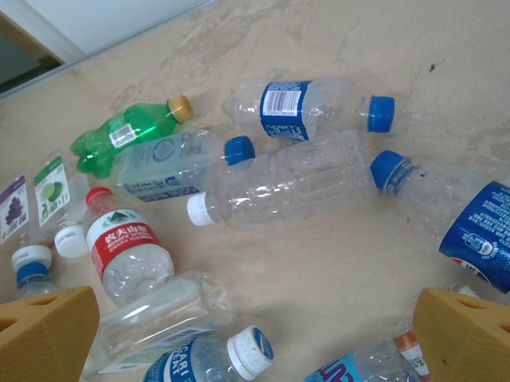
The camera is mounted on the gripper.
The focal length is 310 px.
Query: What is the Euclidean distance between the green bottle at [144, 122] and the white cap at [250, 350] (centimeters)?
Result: 26.9
